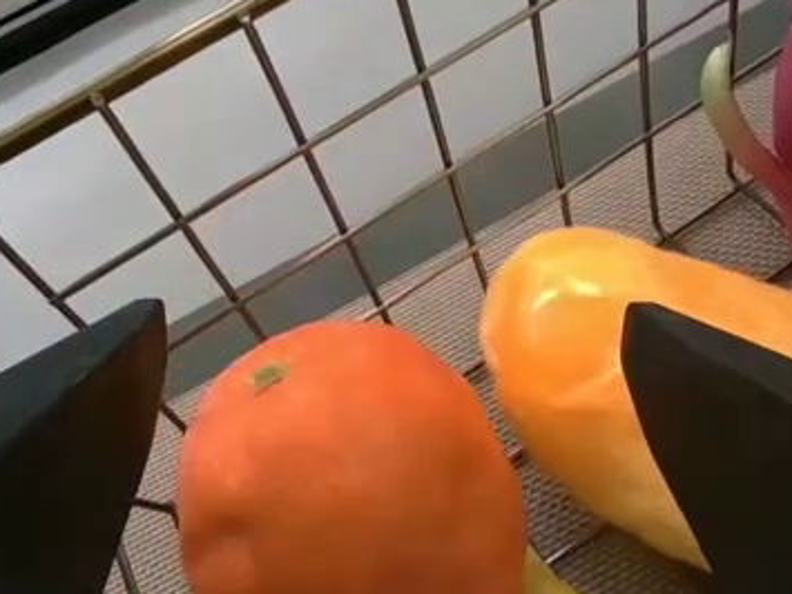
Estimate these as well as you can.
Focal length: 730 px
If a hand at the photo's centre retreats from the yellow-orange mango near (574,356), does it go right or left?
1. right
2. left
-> 2
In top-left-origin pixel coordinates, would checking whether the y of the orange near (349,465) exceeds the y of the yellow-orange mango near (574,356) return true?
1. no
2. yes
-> 2
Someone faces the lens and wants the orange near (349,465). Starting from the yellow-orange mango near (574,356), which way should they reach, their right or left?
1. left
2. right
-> 2
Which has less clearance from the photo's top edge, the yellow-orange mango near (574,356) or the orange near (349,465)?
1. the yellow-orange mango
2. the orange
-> 1
